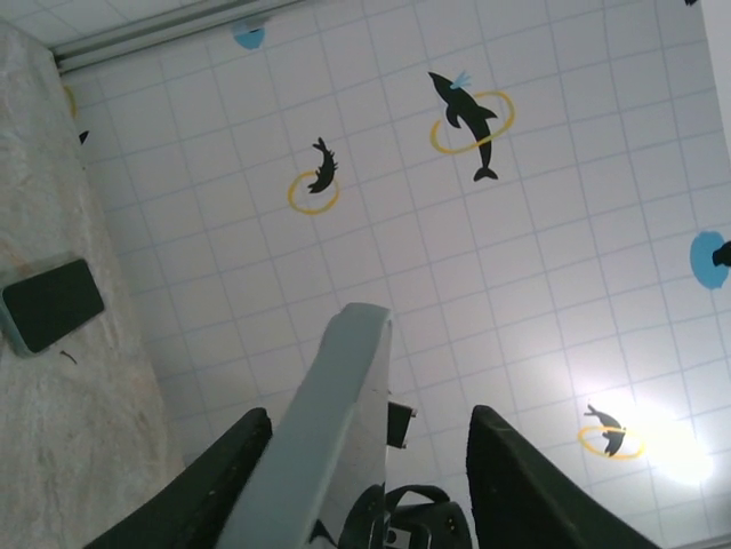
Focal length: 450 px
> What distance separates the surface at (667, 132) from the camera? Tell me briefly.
About 69.3 cm from the camera.
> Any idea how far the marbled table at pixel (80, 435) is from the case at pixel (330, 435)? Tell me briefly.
About 51.6 cm.
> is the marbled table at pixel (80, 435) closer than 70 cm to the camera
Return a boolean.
True
